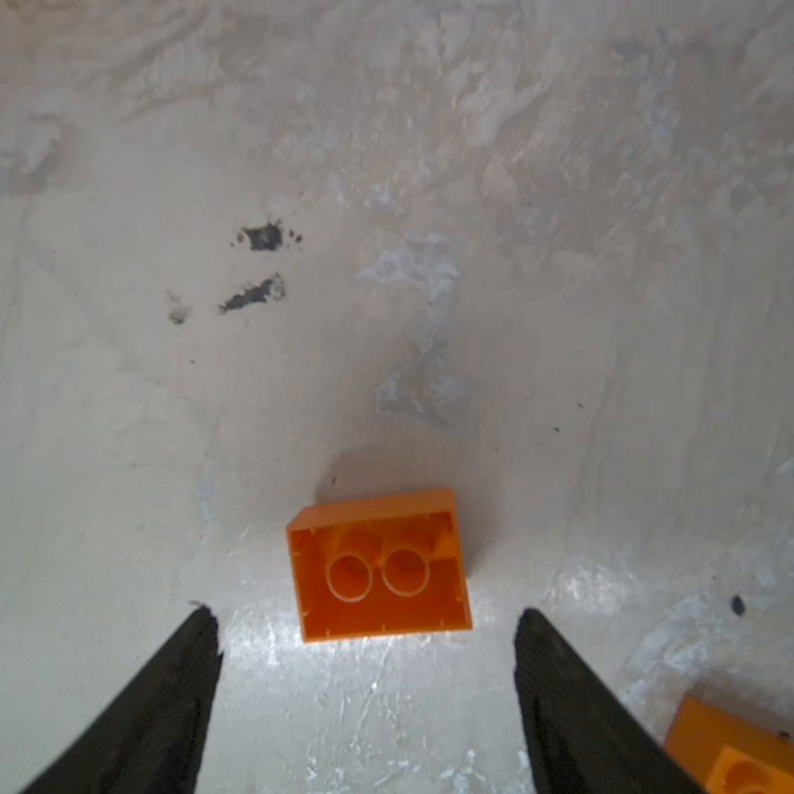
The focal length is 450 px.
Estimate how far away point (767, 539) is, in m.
0.132
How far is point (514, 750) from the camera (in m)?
0.145
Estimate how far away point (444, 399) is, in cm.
14.5
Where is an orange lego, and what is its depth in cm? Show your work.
Position in the image: (376, 552)
Edges: (295, 580), (461, 558)
Size in the image = sqrt((461 - 295)^2 + (580 - 558)^2) = 167 px
Physical size: about 4.9 cm
Depth = focal length * physical size / size in the image = 450 * 4.9 / 167 = 13.2 cm
